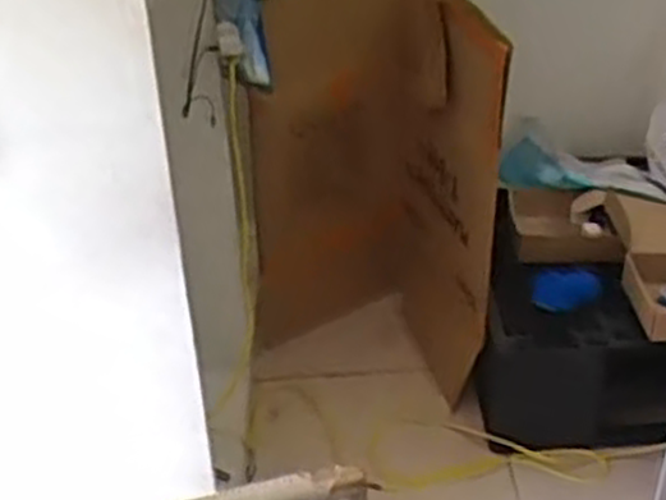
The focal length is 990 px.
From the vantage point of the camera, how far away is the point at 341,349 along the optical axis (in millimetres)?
2203

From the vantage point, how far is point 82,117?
1.13 meters

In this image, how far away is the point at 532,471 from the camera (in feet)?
6.19

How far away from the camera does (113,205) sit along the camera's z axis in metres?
1.17

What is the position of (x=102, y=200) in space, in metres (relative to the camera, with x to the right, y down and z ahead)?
(-0.262, -0.057, 1.165)

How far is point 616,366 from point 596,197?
423 millimetres

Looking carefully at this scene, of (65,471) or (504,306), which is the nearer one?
(65,471)

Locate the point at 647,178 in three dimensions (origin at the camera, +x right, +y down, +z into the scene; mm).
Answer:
(750, -171, 2310)

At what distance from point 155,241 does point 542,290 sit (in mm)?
990

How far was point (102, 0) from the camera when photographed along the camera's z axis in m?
1.07

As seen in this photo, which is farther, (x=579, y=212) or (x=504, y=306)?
(x=579, y=212)

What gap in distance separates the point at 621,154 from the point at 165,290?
5.307 ft

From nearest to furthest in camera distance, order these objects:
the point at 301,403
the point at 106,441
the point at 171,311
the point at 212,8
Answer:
the point at 171,311 → the point at 106,441 → the point at 212,8 → the point at 301,403

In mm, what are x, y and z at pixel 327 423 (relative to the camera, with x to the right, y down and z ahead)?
(-8, 328, 1888)

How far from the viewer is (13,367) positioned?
4.383 feet

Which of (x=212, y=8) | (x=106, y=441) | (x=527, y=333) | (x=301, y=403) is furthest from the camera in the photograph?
(x=301, y=403)

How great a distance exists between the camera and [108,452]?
141.7 cm

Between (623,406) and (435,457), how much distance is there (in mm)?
426

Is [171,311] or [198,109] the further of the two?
[198,109]

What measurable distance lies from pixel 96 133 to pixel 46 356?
0.34 m

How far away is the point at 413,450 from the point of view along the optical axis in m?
1.89

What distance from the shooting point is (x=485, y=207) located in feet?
5.99

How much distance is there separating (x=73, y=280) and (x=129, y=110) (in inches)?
9.52
